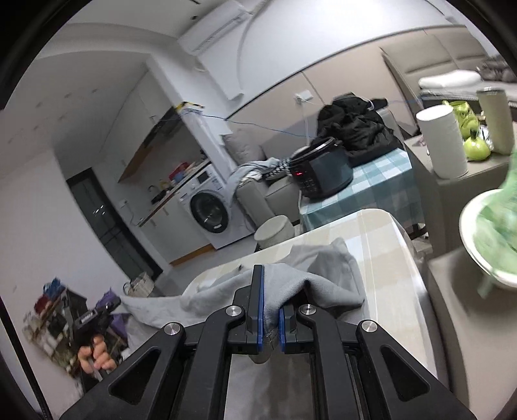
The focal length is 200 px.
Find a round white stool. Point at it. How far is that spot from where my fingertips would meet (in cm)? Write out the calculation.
Where the fingertips would meet: at (269, 277), depth: about 12.9 cm
Round white stool: at (277, 229), depth: about 146.6 cm
Ahead = object depth - fingertip depth = 146.6 - 12.9 = 133.7 cm
Right of the fingertips: about 6.8 cm
Down from the fingertips: about 1.0 cm
Distance = sqrt(ahead^2 + right^2 + down^2) = sqrt(133.7^2 + 6.8^2 + 1.0^2) = 133.9 cm
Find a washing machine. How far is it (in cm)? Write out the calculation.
Location: (221, 220)
Edges: (192, 178), (237, 240)
Size in pixels = sqrt((237 - 192)^2 + (240 - 178)^2) = 77 px
True size: about 90.1 cm
Depth = focal length * true size / size in pixels = 200 * 90.1 / 77 = 234.0 cm
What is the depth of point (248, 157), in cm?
199.5
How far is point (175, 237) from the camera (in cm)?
275.6
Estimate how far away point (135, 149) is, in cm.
226.0
